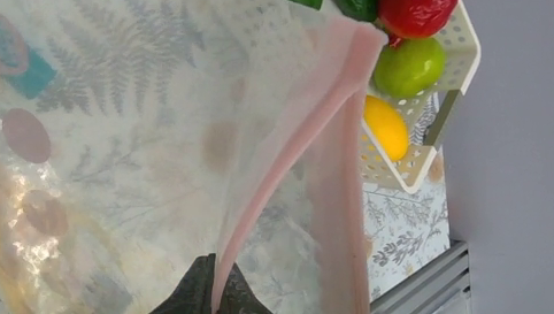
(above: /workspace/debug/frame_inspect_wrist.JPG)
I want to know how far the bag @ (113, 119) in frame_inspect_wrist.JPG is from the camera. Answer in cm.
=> The depth is 31.9 cm.
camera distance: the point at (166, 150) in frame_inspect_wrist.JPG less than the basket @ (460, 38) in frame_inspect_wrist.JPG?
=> Yes
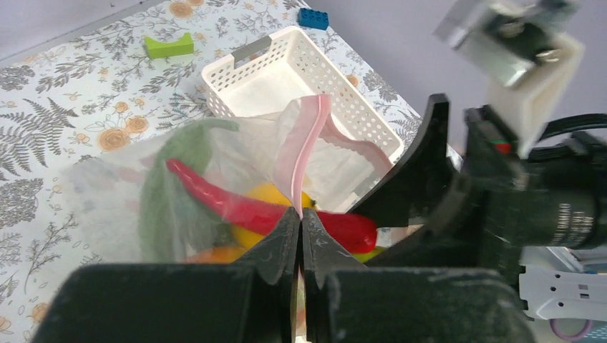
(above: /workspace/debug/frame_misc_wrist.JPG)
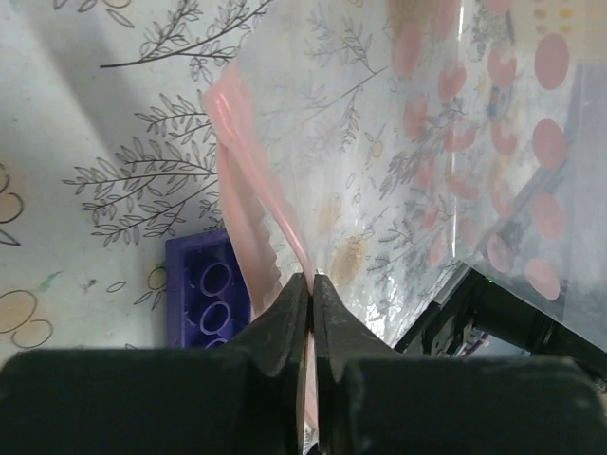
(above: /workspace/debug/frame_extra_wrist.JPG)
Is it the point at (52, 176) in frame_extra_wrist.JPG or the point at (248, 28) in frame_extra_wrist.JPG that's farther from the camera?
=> The farther one is the point at (248, 28) in frame_extra_wrist.JPG.
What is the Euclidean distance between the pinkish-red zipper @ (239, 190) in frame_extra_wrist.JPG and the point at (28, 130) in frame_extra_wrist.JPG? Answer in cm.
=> About 6.5 cm apart.
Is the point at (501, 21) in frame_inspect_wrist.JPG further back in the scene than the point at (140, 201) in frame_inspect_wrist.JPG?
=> Yes
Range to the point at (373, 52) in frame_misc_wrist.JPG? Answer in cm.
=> Maybe 70.5 cm.
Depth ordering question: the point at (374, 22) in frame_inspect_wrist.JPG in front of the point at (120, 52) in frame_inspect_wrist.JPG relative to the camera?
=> No
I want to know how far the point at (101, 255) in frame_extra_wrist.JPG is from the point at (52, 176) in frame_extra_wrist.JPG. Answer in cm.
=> About 2.8 cm apart.
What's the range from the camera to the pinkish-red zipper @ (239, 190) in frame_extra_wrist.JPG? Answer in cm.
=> I'd say 14.9 cm.
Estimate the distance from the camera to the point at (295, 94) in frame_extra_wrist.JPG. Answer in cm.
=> Approximately 16.6 cm.
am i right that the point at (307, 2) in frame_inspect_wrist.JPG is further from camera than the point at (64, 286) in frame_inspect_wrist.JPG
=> Yes
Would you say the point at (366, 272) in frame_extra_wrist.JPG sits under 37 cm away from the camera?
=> Yes
